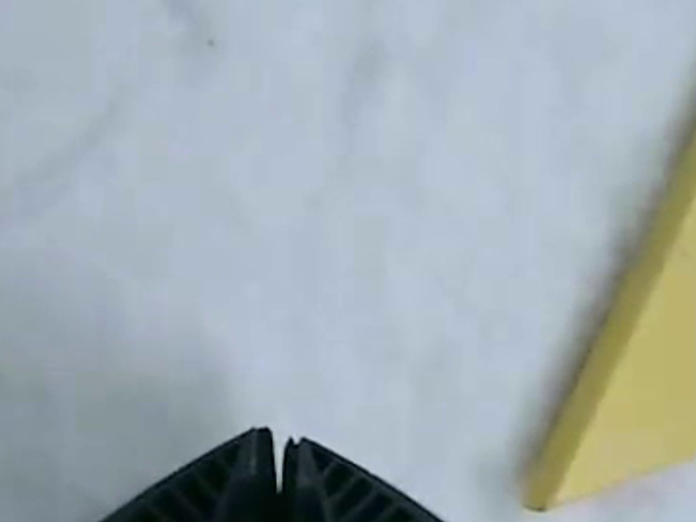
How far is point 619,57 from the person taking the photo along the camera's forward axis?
0.163 meters

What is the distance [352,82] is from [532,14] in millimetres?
36

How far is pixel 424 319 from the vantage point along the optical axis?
0.488ft

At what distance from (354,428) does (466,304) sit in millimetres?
29

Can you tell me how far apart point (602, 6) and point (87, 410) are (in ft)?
0.376

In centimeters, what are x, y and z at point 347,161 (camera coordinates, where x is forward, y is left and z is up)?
(15.0, 0.0, 1.7)

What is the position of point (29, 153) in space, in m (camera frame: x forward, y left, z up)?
(0.139, 0.050, 0.017)

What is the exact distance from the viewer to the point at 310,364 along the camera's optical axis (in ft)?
0.469

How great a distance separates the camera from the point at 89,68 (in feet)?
0.469

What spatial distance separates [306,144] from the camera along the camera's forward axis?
149 mm

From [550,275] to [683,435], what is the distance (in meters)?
0.038

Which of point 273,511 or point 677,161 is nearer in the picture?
point 273,511

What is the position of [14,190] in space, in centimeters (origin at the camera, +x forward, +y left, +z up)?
(13.7, 5.2, 1.1)

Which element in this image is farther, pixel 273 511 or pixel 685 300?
pixel 685 300

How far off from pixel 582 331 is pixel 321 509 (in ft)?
0.222

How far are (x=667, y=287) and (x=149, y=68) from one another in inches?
3.86

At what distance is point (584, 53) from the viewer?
0.162m

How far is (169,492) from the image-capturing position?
4.32 inches

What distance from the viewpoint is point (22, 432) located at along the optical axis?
0.132 m

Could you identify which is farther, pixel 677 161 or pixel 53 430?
pixel 677 161

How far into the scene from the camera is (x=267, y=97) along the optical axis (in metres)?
0.149
